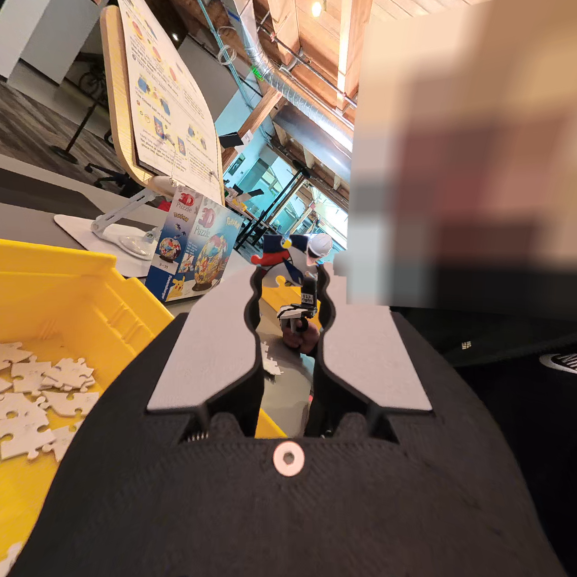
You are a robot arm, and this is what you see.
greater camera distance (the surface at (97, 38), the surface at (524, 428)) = surface at (97, 38)
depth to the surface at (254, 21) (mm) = 3503
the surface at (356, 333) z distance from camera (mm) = 83
